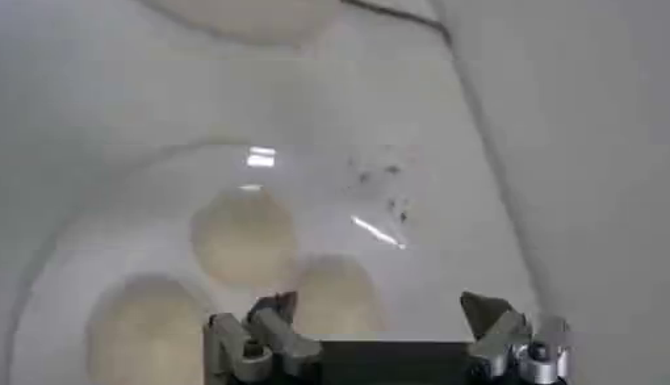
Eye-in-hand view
* **spatial distance the spot at column 142, row 333 to the spot at column 242, row 181 (cm):** 14.1
* **depth at the spot at column 221, row 46 (cm):** 44.5
* **the spot at column 449, row 224 observed depth (cm):** 45.0
* **3D dist the spot at column 221, row 46 to the spot at column 21, row 121 (cm):** 18.4
* **depth reading for the spot at column 142, row 333 (cm):** 30.9
